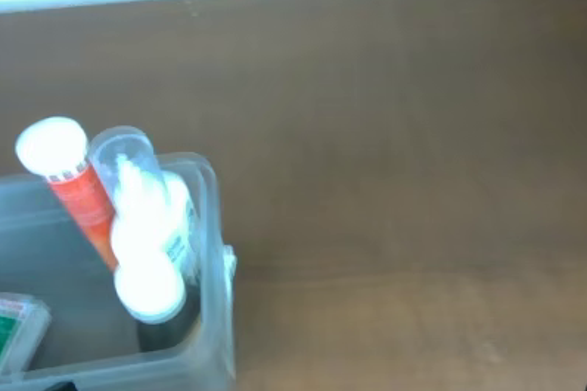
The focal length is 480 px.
I'd like to know the width of the white cap at [50, 140]. A rough figure will do.
Answer:
35 mm
Guess how far the white cap at [50, 140] is from the lens. A rough figure will do.
Answer:
252 mm
